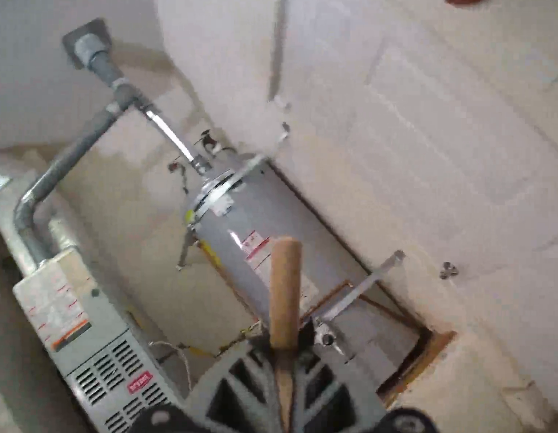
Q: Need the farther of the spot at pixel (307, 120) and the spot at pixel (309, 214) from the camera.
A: The spot at pixel (309, 214), by depth.
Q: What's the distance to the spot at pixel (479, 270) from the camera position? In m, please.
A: The camera is 1.33 meters from the spot at pixel (479, 270).
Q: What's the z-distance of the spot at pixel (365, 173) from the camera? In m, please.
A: It's about 1.60 meters away.
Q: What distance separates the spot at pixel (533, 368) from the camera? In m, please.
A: About 1.33 meters from the camera.
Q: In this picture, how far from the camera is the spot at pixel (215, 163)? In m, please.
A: That's 2.07 meters.
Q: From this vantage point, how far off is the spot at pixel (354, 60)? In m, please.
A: Roughly 1.27 meters from the viewpoint.
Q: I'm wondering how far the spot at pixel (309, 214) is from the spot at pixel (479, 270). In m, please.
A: Straight line: 0.97 meters.
